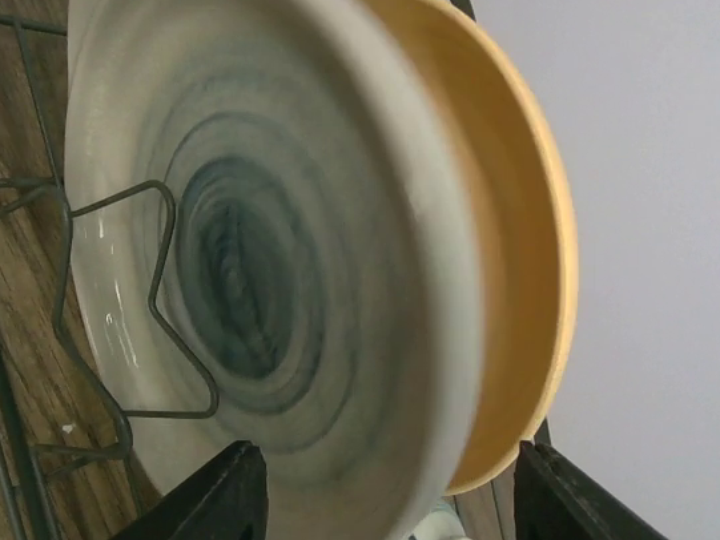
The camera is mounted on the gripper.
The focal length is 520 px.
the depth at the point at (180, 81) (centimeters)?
16.4
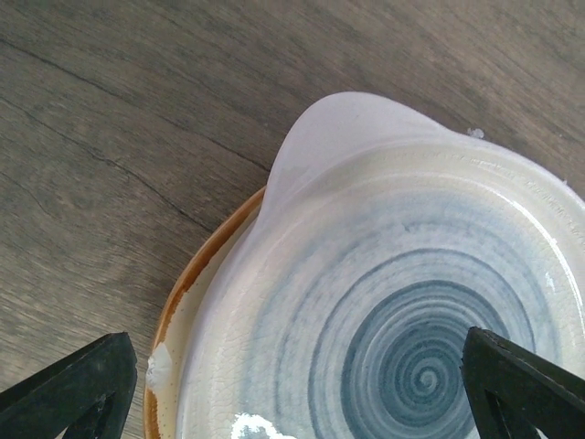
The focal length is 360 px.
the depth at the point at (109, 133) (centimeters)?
13.4
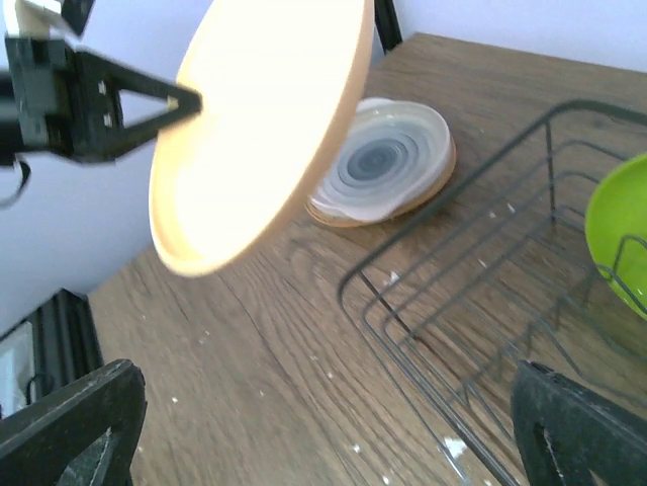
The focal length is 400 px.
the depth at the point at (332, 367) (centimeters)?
37.5
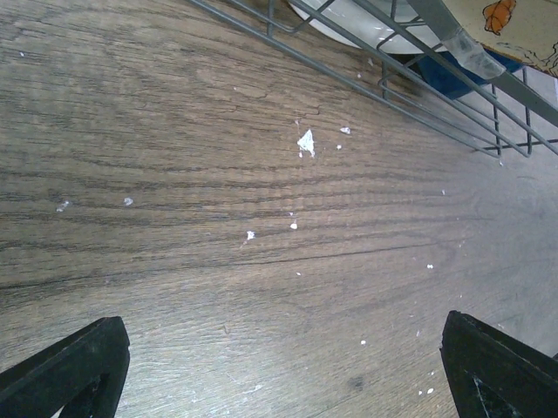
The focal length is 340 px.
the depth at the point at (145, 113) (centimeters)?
16.9
